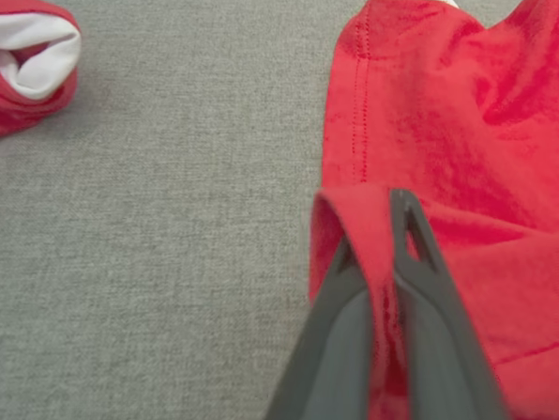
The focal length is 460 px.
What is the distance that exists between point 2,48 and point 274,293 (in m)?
0.129

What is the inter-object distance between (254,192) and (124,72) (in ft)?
0.309

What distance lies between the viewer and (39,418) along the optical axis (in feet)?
0.438

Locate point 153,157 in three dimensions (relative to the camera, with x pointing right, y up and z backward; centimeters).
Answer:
(-4.7, 2.0, -18.4)

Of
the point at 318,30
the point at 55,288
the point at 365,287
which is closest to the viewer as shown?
the point at 365,287

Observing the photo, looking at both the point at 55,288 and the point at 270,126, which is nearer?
the point at 55,288

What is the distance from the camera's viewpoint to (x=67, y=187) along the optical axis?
0.177 metres

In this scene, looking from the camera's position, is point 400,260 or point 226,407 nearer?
point 400,260

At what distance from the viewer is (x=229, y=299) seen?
0.148 meters

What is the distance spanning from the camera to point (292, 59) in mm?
219

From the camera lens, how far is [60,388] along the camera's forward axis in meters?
0.137

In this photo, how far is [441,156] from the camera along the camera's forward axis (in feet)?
0.554

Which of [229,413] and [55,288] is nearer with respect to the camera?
[229,413]

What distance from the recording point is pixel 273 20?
244 millimetres

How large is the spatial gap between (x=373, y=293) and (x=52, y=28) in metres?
0.155

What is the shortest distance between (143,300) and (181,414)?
0.036 metres

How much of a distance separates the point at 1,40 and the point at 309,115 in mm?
112

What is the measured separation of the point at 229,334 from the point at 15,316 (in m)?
0.063

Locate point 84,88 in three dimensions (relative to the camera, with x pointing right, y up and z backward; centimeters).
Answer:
(-8.2, 5.3, -21.2)

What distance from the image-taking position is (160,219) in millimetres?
167

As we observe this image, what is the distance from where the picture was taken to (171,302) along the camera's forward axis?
0.488ft

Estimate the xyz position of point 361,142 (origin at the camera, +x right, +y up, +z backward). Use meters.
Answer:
(0.033, 0.027, -0.181)

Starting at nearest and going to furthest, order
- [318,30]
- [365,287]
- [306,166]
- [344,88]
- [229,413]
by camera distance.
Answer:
[365,287]
[229,413]
[306,166]
[344,88]
[318,30]
